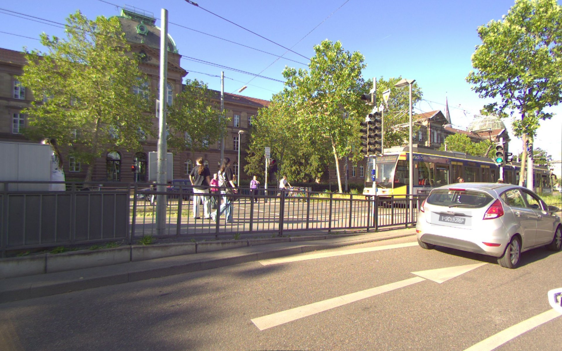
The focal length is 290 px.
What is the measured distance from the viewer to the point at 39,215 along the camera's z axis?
12.7ft

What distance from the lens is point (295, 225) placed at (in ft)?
24.5

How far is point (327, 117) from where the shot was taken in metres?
22.4

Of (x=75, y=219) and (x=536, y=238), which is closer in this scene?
(x=75, y=219)

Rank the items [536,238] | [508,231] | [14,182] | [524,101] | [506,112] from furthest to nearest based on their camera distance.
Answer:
[506,112] → [524,101] → [536,238] → [508,231] → [14,182]

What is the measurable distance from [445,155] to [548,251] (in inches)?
502

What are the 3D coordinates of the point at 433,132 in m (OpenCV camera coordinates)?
(37.77, -11.04, 72.58)

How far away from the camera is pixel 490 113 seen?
18.4m

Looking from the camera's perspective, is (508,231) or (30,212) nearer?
(30,212)

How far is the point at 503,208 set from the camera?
16.6ft

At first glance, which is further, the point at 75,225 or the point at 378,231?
the point at 378,231

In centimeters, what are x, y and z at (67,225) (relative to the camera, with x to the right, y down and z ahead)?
(-302, 65, 403)

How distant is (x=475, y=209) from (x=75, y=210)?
6379 millimetres

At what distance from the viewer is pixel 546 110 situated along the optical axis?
52.6ft

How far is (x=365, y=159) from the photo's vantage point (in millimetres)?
16228

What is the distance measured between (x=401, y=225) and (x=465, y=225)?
11.2 feet

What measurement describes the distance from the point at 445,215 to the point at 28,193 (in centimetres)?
675

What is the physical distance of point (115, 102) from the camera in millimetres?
21773

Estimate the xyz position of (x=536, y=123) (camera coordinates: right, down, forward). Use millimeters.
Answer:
(13296, -2734, 15109)

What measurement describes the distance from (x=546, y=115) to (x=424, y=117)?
58234 millimetres

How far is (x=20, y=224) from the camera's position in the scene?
378cm

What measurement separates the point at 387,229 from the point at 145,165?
618cm

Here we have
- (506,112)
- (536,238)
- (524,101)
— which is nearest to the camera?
(536,238)
